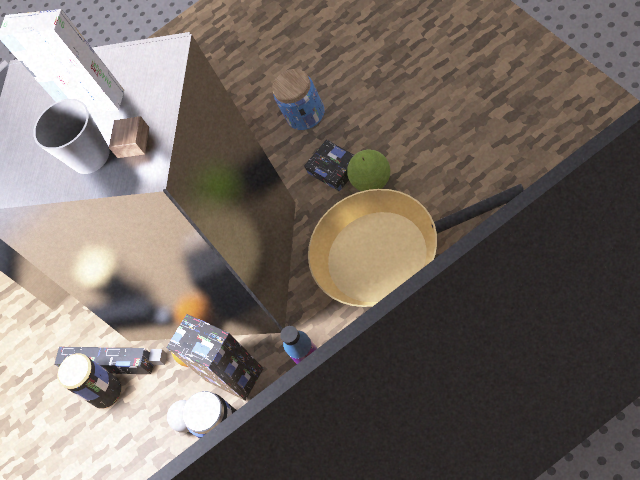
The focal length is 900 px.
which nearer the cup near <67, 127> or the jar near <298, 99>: The cup
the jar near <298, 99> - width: 0.08 m
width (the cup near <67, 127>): 0.07 m
